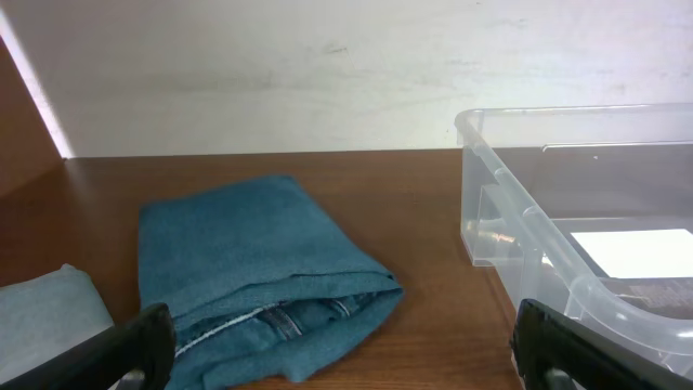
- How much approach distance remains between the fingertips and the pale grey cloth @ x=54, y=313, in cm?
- Something like 13.0 centimeters.
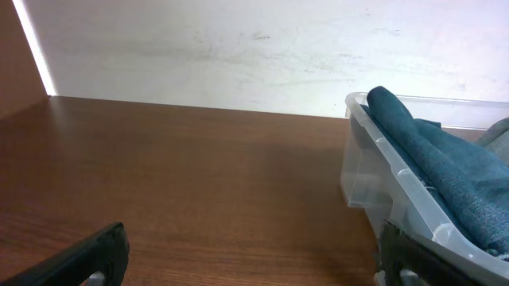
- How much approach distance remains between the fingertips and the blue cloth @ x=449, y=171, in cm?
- Something like 9.4 centimeters.
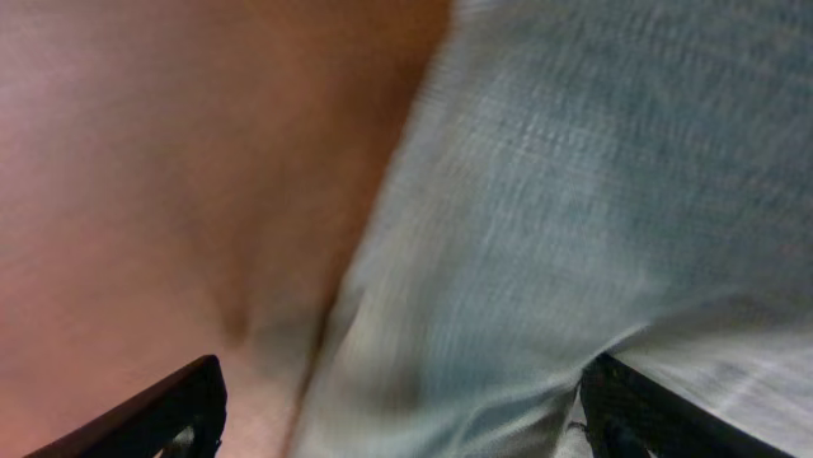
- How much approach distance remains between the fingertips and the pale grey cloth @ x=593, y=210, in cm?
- Something like 1.7 centimeters.
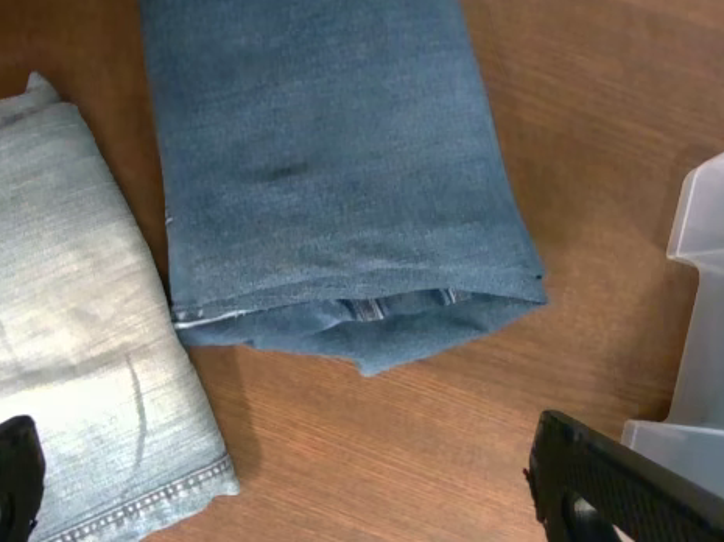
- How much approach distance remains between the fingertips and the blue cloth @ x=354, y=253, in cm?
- Something like 15.6 centimeters.
